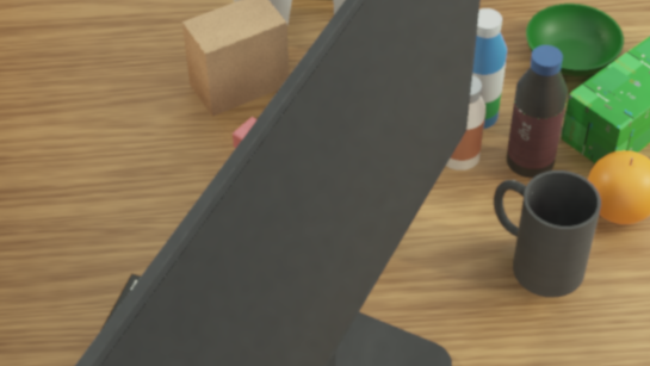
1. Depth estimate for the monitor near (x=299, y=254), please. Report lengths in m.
~0.95 metres.
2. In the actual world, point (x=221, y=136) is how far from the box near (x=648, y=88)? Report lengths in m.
~0.46 metres.
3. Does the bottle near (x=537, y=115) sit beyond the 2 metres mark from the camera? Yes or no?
No.
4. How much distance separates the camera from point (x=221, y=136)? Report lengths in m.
~1.43 metres.
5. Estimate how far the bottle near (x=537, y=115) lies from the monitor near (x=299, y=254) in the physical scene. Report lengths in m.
~0.45 metres.
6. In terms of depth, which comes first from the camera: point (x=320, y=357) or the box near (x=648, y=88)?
Point (x=320, y=357).
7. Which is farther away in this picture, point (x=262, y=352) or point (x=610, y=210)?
Point (x=610, y=210).
